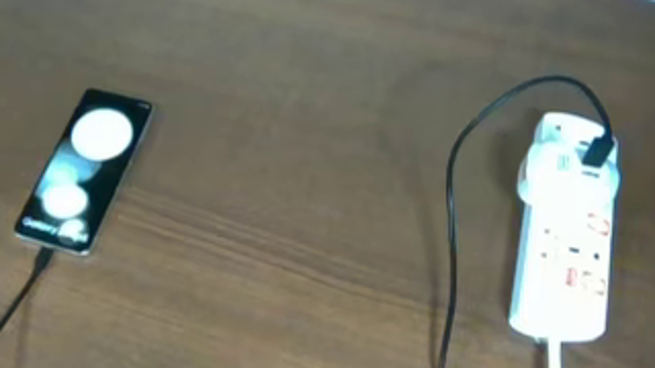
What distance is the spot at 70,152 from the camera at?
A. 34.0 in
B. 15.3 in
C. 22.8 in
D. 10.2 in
C.
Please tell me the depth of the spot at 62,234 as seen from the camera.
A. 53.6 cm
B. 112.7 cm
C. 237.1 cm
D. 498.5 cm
A.
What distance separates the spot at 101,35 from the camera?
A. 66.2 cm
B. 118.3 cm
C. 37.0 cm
A.
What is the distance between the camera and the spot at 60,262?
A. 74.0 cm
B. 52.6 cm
B.
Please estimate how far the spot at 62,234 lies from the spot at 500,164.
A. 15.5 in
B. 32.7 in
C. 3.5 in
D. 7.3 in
A.
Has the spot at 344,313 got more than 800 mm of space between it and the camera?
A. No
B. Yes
A.
